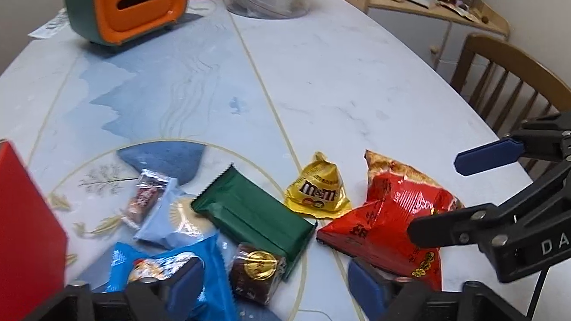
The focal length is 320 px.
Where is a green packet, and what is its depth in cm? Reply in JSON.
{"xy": [254, 220], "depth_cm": 23.6}
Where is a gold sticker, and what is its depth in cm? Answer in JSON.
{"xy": [256, 272], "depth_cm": 20.0}
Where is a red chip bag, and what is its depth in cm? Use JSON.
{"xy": [387, 222], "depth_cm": 20.9}
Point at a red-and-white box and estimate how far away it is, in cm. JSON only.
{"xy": [9, 227], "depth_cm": 14.0}
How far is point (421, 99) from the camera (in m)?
0.42
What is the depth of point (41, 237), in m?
0.18
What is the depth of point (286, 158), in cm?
31.2
